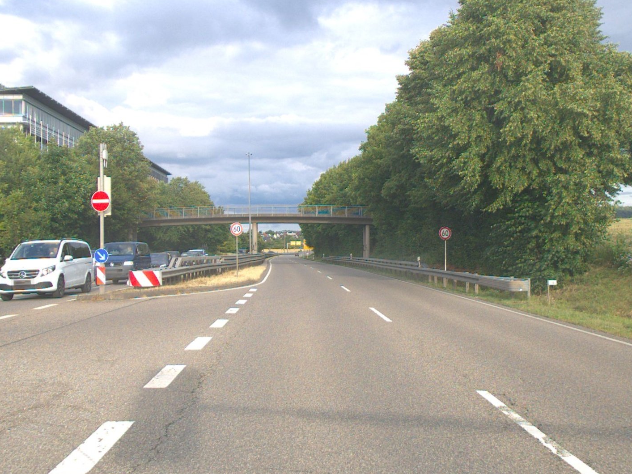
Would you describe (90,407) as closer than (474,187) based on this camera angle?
Yes

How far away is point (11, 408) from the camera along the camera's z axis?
6.95m

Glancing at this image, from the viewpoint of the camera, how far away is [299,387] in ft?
26.1

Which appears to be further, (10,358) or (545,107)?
(545,107)

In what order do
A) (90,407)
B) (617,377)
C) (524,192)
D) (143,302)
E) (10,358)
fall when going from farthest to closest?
(524,192), (143,302), (10,358), (617,377), (90,407)

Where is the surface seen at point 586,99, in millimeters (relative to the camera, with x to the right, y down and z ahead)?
(8985, -4349, 24041)

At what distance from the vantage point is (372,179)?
69.5 meters

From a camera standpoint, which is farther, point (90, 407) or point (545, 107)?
point (545, 107)

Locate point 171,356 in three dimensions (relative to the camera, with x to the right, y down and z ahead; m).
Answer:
(-2.04, 1.61, 10.17)

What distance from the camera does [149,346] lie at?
11.1m

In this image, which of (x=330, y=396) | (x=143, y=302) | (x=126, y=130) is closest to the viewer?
(x=330, y=396)

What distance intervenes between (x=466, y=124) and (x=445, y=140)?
3.35 ft

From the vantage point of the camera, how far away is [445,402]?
7273 millimetres

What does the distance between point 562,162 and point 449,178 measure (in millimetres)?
5003

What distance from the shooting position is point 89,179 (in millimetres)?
65327

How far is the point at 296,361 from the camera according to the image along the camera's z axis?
9701mm

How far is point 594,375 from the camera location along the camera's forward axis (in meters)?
8.97

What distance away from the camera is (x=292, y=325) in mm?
14364

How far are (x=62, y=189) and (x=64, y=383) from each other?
56.8m

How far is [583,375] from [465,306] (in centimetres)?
1101

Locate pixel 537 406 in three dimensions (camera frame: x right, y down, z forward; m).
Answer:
(2.18, 1.59, 7.10)

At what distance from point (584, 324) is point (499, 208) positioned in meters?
15.9

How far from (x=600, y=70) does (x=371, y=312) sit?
17066mm
